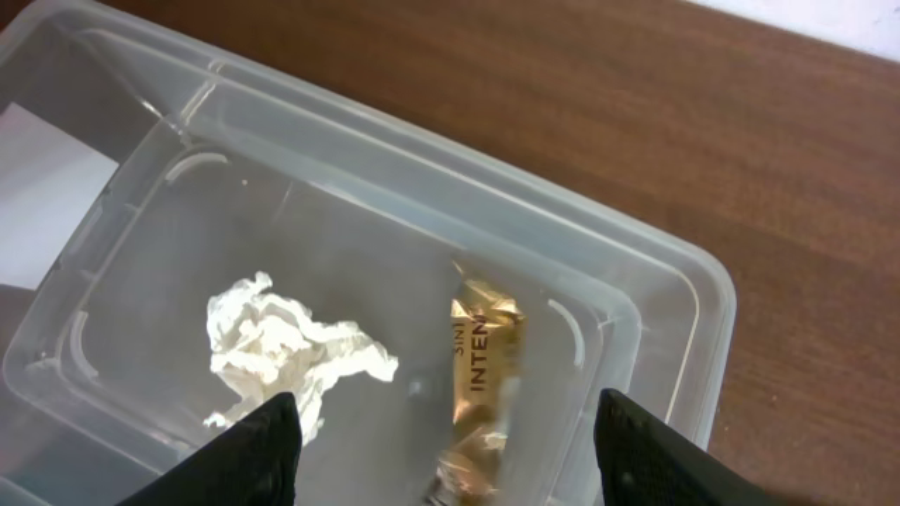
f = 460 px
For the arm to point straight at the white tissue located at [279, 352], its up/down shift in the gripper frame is 69 millimeters down.
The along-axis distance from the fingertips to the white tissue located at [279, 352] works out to 108 millimeters.
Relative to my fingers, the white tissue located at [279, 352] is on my left.
